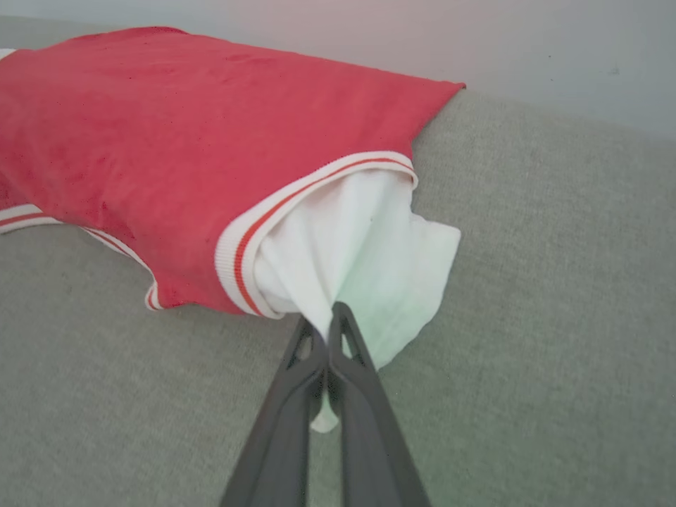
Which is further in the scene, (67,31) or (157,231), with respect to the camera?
(67,31)

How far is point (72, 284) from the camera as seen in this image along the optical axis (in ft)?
0.661

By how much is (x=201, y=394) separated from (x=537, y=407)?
170mm

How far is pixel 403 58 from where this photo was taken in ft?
1.384

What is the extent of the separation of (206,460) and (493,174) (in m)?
0.241

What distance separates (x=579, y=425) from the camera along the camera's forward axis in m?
0.173

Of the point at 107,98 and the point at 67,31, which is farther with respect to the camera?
the point at 67,31

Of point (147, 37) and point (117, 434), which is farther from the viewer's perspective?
point (147, 37)

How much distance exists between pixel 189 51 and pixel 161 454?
0.315 m

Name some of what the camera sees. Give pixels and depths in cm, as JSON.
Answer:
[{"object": "garment", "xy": [148, 140], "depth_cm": 20.3}]

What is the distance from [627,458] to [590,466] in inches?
0.76

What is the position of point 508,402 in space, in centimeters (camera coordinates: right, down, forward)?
(8.4, 7.4, 17.6)

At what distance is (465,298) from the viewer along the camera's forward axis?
7.83 inches

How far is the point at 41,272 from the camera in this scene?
20.5 centimetres

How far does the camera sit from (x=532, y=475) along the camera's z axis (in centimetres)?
16.3

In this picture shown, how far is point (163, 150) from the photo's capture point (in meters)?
0.198

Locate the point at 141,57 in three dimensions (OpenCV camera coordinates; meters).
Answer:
(-0.172, -0.171, 0.287)

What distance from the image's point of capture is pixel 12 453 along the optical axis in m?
0.167
